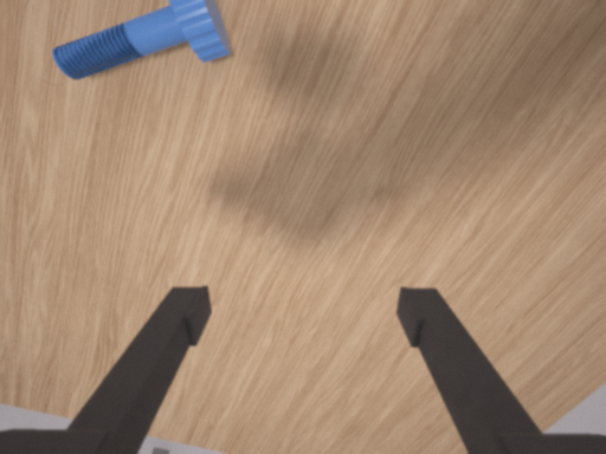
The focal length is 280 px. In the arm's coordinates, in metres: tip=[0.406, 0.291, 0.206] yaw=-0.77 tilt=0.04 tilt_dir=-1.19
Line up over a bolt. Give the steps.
Bolt: at (147, 38)
Where the gripper would land: (297, 179)
Offset right in the picture ≈ -0.092 m
Offset up in the picture ≈ 0.098 m
Picture right, in the arm's axes = (cos(yaw), sin(yaw)) = (cos(-0.77), sin(-0.77)) = (0.718, -0.696)
Picture up, in the arm's axes = (-sin(yaw), cos(yaw)) = (0.696, 0.718)
Move = offset right · picture right + offset up · picture up = -0.092 · (0.718, -0.696) + 0.098 · (0.696, 0.718) = (0.002, 0.134) m
Target = tip + move = (0.406, 0.291) + (0.002, 0.134) = (0.408, 0.425) m
Distance to move = √(0.002² + 0.134²) = 0.134 m
Already lined up (within 0.02 m)? 0.134 ≥ 0.02, so no
